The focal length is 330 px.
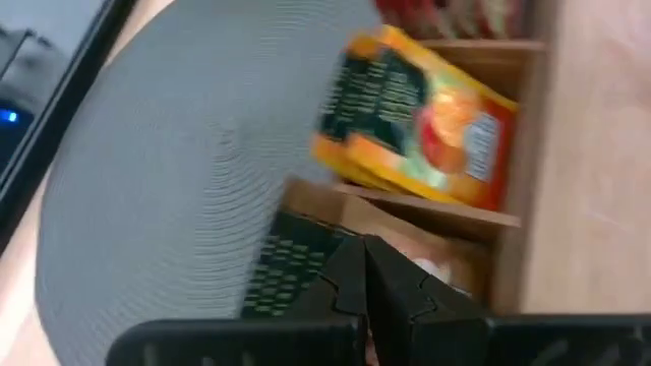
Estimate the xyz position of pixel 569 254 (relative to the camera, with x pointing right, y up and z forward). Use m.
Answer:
(0.108, -0.031, 0.146)

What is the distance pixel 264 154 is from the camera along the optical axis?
0.737 ft

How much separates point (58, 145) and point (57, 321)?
0.17 metres

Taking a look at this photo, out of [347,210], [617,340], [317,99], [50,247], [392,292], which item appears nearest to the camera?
[617,340]

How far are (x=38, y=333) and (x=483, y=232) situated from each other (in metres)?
0.30

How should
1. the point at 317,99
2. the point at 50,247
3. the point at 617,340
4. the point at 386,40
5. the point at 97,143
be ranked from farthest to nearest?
the point at 97,143 → the point at 50,247 → the point at 317,99 → the point at 386,40 → the point at 617,340

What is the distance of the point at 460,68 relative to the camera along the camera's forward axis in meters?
0.15

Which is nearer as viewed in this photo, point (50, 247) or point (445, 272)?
point (445, 272)

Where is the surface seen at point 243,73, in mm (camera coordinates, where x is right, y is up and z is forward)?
(-67, 89, 260)

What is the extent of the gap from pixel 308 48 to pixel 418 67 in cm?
13.3

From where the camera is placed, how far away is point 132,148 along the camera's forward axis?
273mm

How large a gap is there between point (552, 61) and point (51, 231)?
1.248 feet

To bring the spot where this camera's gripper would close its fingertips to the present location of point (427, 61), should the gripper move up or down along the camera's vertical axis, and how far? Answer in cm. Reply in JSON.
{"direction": "up", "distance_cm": 7.2}

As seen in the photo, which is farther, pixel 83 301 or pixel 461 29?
pixel 83 301

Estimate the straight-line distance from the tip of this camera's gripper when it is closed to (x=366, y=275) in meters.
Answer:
0.02

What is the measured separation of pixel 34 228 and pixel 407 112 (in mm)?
328

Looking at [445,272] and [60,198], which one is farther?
[60,198]

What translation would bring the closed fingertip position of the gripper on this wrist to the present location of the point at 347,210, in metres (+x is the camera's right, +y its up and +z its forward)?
(-0.004, 0.011, 0.001)

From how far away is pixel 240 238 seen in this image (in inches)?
8.14

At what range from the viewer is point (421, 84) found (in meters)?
0.14

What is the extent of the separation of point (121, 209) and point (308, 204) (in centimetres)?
20.9

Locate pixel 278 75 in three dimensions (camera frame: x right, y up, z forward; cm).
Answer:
(-3.8, 8.3, 24.7)

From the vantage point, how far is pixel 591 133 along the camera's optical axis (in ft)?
0.53

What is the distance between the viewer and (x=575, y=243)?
0.481 feet

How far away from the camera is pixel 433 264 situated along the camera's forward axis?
0.12 m

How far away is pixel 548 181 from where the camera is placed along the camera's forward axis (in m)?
0.16

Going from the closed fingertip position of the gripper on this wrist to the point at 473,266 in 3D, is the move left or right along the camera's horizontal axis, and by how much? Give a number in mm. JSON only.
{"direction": "right", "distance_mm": 44}
